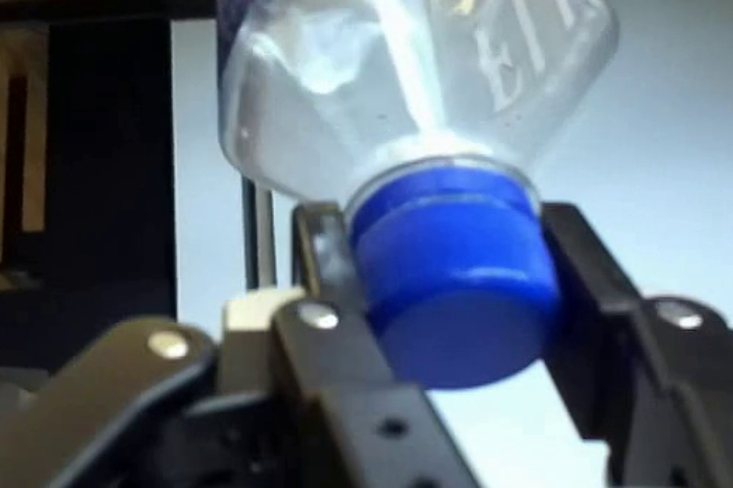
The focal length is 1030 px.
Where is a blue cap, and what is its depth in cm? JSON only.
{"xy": [450, 244], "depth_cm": 14.7}
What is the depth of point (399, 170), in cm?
16.2
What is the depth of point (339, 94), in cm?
17.5
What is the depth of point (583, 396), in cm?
14.3
